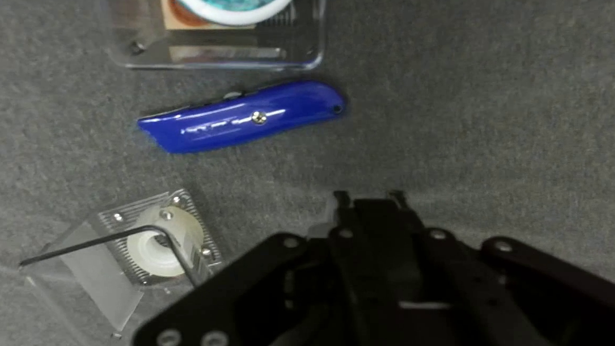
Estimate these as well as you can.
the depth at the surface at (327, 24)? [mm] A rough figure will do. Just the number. 247
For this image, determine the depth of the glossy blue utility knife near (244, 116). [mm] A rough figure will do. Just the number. 259
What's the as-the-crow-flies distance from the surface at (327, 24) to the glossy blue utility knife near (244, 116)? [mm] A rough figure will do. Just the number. 80
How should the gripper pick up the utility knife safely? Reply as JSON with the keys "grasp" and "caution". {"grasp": "Close the jaws across the middle of the handle, one on each long side.", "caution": "Keep away from the blade end and do not push the slider, in case the blade comes out."}
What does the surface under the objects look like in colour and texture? Dark grey, speckled and fabric-like
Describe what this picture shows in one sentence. A black gripper is above a dark grey surface holding a blue utility knife, a clear dispenser with a roll of tape, and a clear container with a white-rimmed, teal item in it.
